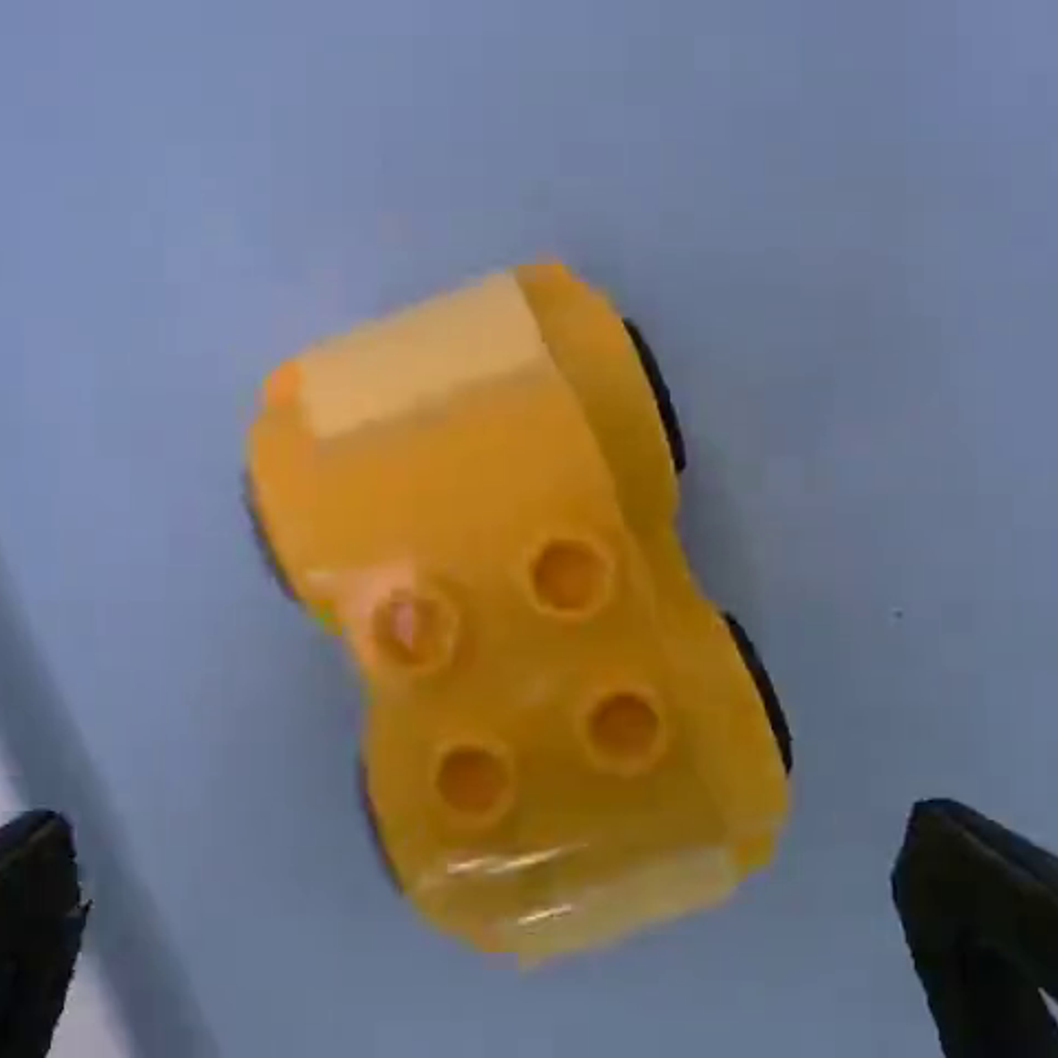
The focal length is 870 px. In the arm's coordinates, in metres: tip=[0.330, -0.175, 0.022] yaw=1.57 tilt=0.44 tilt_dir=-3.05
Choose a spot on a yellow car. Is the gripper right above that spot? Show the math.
Yellow car: at (505, 620)
Spot straight below the gripper: (494, 834)
Error right in the image ≈ 0.002 m
Error up in the image ≈ 0.026 m
Image right, in the arm's axes = (cos(yaw), sin(yaw)) = (cos(1.57), sin(1.57)) = (0.001, 1.000)
Image up, in the arm's axes = (-sin(yaw), cos(yaw)) = (-1.000, 0.001)
Move = error right × image right + error up × image up = 0.002 × (0.001, 1.000) + 0.026 × (-1.000, 0.001) = (-0.026, 0.002) m
Target = tip + move = (0.330, -0.175) + (-0.026, 0.002) = (0.304, -0.173) m
Length of the move = √((-0.026)² + 0.002²) = 0.026 m
Lined up (within 0.02 m)? 0.026 ≥ 0.02, so no
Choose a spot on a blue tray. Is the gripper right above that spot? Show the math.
Blue tray: at (968, 441)
Spot straight below the gripper: (494, 834)
Error right in the image ≈ 0.078 m
Error up in the image ≈ 0.050 m
Image right, in the arm's axes = (cos(yaw), sin(yaw)) = (cos(1.57), sin(1.57)) = (0.001, 1.000)
Image up, in the arm's axes = (-sin(yaw), cos(yaw)) = (-1.000, 0.001)
Move = error right × image right + error up × image up = 0.078 × (0.001, 1.000) + 0.050 × (-1.000, 0.001) = (-0.050, 0.078) m
Target = tip + move = (0.330, -0.175) + (-0.050, 0.078) = (0.280, -0.097) m
Length of the move = √((-0.050)² + 0.078²) = 0.093 m
Lined up (within 0.02 m)? 0.093 ≥ 0.02, so no
